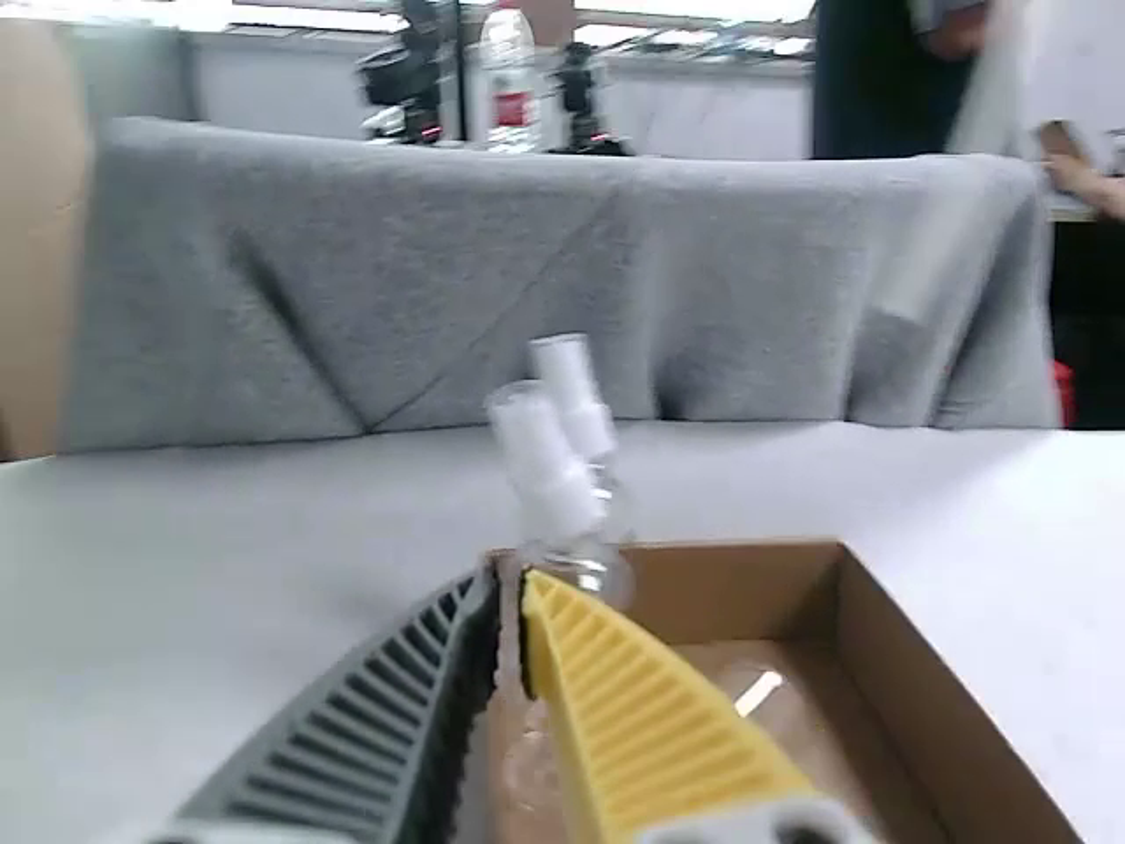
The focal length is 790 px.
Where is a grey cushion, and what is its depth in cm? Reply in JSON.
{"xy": [529, 264], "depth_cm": 35.9}
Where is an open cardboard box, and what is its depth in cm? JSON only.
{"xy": [897, 676], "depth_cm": 29.9}
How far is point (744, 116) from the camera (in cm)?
196.9
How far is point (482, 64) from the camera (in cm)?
122.1
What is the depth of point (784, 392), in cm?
49.1
